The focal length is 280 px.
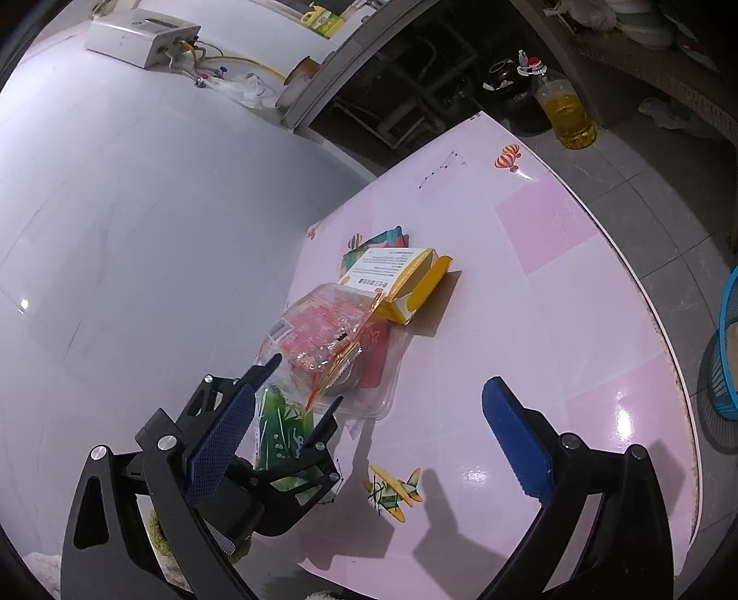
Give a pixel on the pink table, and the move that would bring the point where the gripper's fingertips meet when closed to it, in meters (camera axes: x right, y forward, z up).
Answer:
(554, 277), offset (0.137, 0.045, 0.056)

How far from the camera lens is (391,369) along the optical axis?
275mm

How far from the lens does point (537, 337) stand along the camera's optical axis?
0.169m

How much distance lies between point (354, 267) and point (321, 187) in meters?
0.781

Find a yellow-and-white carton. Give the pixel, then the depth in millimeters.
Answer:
(401, 281), 254 millimeters

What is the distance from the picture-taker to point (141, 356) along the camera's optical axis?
415 mm

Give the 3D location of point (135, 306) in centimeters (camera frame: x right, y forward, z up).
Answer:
(-46.5, 43.6, -0.4)

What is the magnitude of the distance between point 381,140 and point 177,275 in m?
1.352

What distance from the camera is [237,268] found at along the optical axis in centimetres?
64.5

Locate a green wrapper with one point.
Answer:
[276,424]

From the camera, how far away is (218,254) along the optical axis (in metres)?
0.620

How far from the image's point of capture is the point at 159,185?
0.548m

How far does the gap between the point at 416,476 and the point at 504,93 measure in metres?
1.187

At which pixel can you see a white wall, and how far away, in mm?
(137, 231), 480 mm

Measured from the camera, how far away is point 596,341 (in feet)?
0.428

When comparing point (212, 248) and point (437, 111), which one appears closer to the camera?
point (212, 248)

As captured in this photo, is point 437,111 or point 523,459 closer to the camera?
point 523,459

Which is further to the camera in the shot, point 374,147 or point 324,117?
point 374,147

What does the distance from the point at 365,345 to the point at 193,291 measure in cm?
46.7

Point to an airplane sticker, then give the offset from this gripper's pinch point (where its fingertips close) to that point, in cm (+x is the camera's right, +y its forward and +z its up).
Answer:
(391, 489), offset (2.1, 7.1, -11.8)

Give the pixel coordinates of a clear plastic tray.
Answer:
(383,396)

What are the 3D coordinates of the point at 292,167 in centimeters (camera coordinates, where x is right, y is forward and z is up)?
(-26.8, 93.0, 50.3)

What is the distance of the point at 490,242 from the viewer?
24.3 cm
